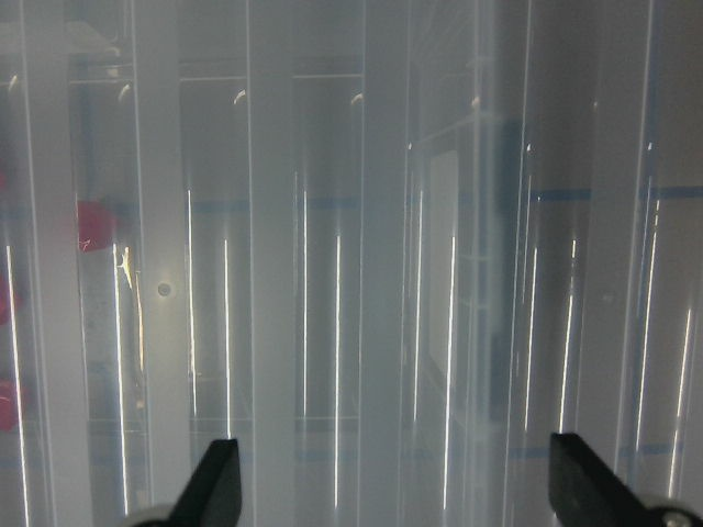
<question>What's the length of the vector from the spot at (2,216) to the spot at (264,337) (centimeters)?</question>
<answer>It's about 25.8 centimeters.</answer>
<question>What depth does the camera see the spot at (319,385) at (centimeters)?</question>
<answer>Roughly 46.9 centimeters from the viewpoint.</answer>
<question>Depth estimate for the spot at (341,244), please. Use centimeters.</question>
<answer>Looks like 45.2 centimeters.</answer>
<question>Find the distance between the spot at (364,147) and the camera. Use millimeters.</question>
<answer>The depth is 441 millimeters.</answer>
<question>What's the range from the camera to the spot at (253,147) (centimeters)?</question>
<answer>Roughly 44.2 centimeters.</answer>
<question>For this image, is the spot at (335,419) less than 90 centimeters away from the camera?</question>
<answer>yep</answer>
